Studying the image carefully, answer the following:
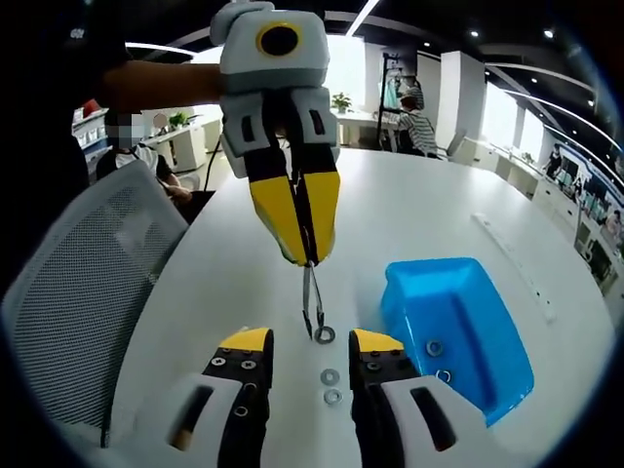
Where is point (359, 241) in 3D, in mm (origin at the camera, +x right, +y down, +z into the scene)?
(65, 4, 287)

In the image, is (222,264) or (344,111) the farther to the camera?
(344,111)

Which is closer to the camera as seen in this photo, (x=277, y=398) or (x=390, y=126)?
(x=277, y=398)

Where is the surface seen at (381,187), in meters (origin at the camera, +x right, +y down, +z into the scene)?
(0.153, -0.114, 0.436)

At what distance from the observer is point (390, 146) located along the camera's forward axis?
2089 millimetres

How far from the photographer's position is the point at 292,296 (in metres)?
0.213

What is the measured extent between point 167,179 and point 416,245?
42.60 inches

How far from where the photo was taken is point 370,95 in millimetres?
2966

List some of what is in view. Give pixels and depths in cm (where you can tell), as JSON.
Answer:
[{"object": "mesh chair", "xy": [89, 283]}, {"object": "washer", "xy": [324, 334], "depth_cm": 17.8}]

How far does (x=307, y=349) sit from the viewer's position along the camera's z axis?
6.56 inches

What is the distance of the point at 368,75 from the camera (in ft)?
9.102

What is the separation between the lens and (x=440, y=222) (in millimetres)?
330

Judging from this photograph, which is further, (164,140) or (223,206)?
(164,140)

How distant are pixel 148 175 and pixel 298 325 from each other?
0.318 metres

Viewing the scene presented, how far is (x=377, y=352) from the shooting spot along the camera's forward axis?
82 millimetres

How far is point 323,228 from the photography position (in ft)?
0.339

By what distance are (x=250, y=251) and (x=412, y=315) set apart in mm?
217

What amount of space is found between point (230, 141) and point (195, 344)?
0.183 meters
